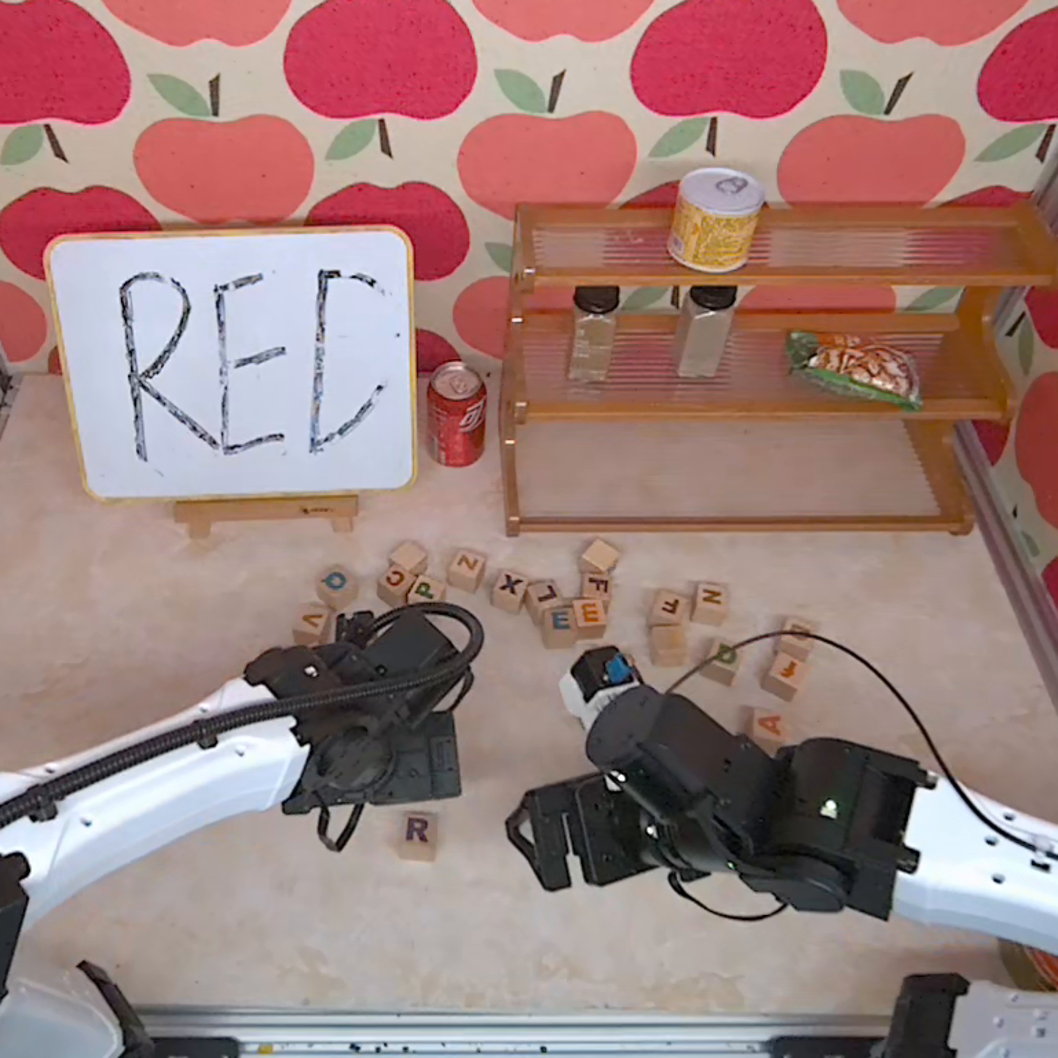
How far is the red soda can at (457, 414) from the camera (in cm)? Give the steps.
Actual size ≈ 12.2 cm
Opposite edges: (457, 361), (457, 467)
Apparent size = 467 - 361 = 106 px
Focal length ≈ 1010 px
Distance = focal length × actual size / apparent size = 1010 × 12.2 / 106 = 116.2 cm
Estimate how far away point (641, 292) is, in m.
1.18
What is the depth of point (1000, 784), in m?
0.92
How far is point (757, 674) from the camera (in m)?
0.97
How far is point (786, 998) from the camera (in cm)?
80.0
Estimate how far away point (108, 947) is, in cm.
82.6
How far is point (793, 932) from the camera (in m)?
0.83
